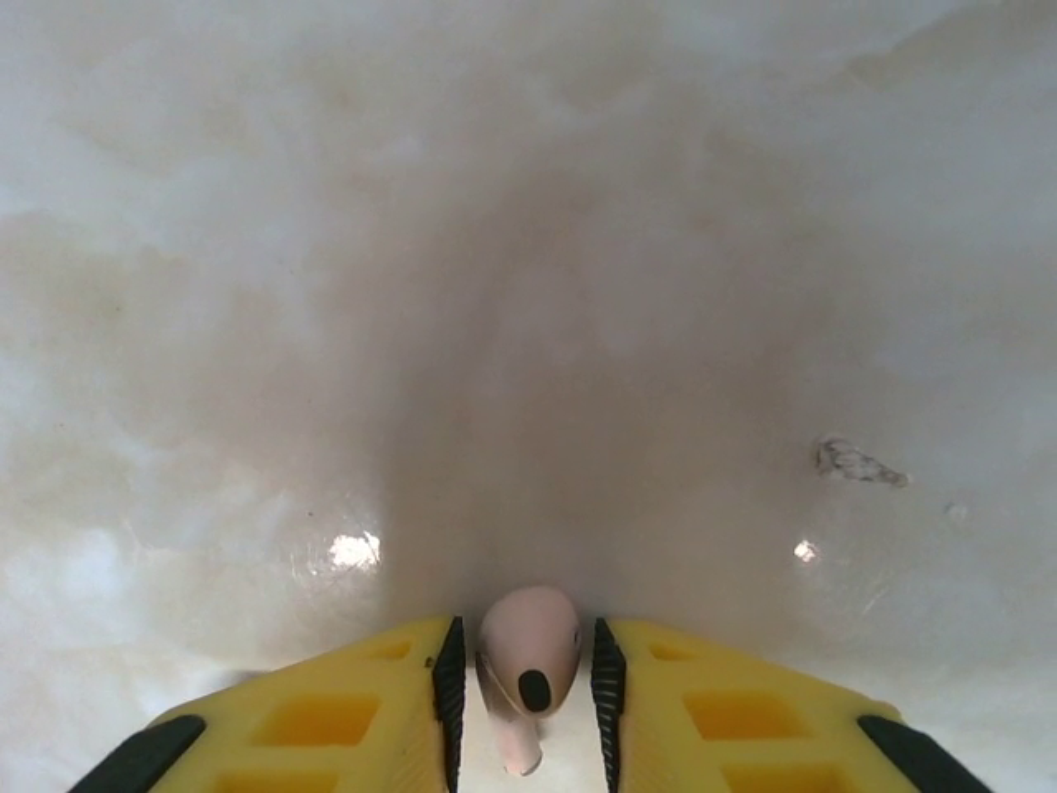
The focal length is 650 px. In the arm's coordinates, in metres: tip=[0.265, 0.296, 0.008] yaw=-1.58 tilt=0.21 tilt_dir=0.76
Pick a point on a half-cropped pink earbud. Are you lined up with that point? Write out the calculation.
Half-cropped pink earbud: at (530, 631)
Spot straight below the gripper: (533, 649)
Gap right in the picture ≈ 0.000 m
Gap up in the picture ≈ 0.006 m
Picture right, in the arm's axes = (cos(yaw), sin(yaw)) = (cos(-1.58), sin(-1.58)) = (-0.009, -1.000)
Picture up, in the arm's axes = (-sin(yaw), cos(yaw)) = (1.000, -0.009)
Move = gap right × picture right + gap up × picture up = 0.000 × (-0.009, -1.000) + 0.006 × (1.000, -0.009) = (0.006, 0.000) m
Target = tip + move = (0.265, 0.296) + (0.006, 0.000) = (0.271, 0.296) m
Length of the move = √(0.006² + 0.000²) = 0.006 m
Lined up (within 0.02 m)? 0.006 < 0.02, so yes
